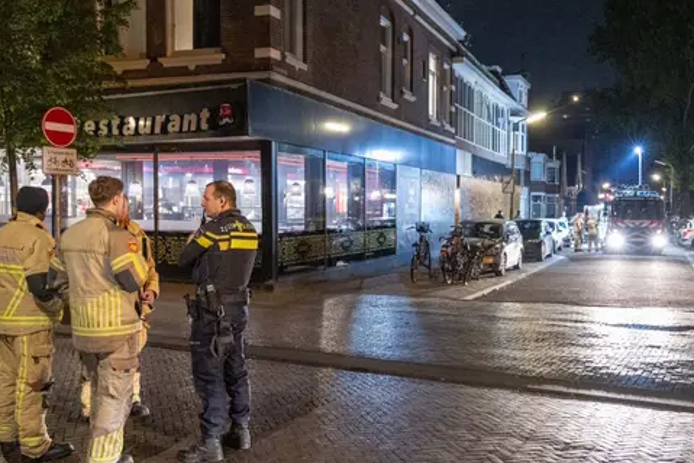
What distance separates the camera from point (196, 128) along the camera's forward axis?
55.3 ft

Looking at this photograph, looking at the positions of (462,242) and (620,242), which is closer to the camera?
(462,242)

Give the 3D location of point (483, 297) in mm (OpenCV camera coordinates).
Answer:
(2869, 1387, 16372)

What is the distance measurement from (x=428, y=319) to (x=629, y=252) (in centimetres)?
2179

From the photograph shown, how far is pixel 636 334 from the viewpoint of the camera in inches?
450

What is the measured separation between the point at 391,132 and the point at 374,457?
19.0 meters

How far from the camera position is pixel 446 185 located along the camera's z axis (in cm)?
3129

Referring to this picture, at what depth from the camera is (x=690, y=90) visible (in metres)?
47.7

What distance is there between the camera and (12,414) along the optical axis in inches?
230

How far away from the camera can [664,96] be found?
4776 centimetres

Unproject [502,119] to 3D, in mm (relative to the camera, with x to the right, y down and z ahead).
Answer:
(8900, -6441, 44629)

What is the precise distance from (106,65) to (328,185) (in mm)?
7017

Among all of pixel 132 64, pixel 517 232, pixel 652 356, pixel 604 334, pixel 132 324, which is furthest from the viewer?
pixel 517 232

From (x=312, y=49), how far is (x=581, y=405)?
13.5 meters

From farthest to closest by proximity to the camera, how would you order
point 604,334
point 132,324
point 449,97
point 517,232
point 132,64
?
point 449,97
point 517,232
point 132,64
point 604,334
point 132,324

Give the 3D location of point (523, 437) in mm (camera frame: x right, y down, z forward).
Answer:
(1459, 1703, 6403)

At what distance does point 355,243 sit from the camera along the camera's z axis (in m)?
21.7

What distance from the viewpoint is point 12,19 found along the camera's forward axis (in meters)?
12.4

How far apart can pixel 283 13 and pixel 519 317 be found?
8.76 m

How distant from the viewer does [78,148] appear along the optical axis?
14.5 m

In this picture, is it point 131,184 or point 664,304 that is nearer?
point 664,304

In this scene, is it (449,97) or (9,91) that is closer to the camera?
(9,91)

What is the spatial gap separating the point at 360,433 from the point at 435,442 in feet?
2.17
